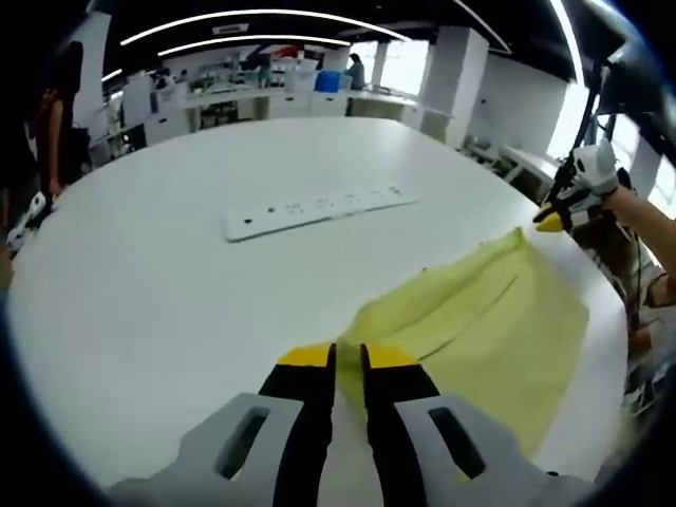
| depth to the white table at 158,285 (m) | 0.17 |
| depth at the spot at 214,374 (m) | 0.13 |
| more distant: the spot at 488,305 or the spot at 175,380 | spot at 488,305 |
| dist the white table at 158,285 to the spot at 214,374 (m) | 0.12 |
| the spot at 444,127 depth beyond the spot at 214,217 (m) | 2.88 |
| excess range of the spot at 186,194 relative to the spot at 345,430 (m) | 0.17 |
